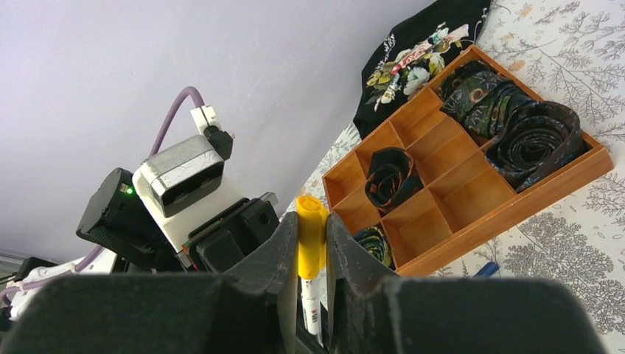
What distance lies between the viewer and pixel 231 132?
0.69 meters

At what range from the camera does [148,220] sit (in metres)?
0.24

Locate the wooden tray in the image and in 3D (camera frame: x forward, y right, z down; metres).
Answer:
(516, 214), at (0.368, 0.233, 0.038)

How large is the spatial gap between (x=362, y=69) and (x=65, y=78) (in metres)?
0.58

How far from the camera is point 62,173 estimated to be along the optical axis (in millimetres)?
601

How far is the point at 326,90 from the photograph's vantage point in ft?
2.40

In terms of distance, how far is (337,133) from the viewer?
2.605ft

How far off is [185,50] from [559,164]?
59.9 cm

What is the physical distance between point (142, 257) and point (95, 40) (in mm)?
455

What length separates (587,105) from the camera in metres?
0.38

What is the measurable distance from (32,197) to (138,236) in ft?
1.75

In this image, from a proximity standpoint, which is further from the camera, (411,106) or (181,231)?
(411,106)

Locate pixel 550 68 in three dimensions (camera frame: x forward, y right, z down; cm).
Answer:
(43.2, 32.1, -15.3)

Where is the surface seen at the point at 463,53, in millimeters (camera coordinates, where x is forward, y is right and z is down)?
(495, 231, -199)

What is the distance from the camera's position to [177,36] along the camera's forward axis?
1.876 feet

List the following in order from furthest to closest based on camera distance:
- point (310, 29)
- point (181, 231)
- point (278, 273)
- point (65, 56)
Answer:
point (310, 29) > point (65, 56) > point (181, 231) > point (278, 273)

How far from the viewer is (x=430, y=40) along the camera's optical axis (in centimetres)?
58.1

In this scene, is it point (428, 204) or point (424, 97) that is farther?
point (424, 97)
